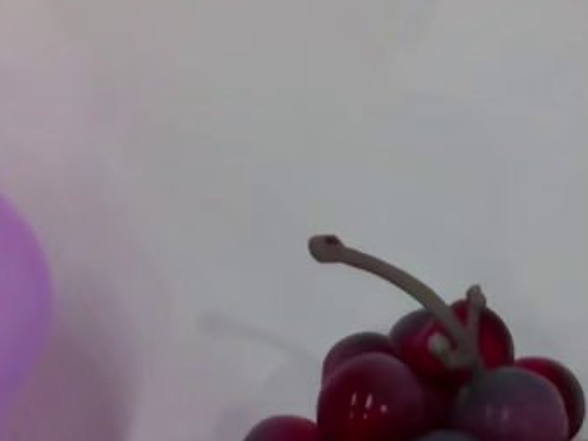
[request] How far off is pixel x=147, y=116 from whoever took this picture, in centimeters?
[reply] 28.4 centimeters
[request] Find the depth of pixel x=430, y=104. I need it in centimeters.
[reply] 27.4 centimeters
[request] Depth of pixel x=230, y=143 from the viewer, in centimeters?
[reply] 27.6 centimeters
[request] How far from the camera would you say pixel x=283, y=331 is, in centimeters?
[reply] 24.8 centimeters
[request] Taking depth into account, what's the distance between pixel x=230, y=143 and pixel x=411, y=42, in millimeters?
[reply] 56 millimeters
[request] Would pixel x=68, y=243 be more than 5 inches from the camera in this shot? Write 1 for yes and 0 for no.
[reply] 1
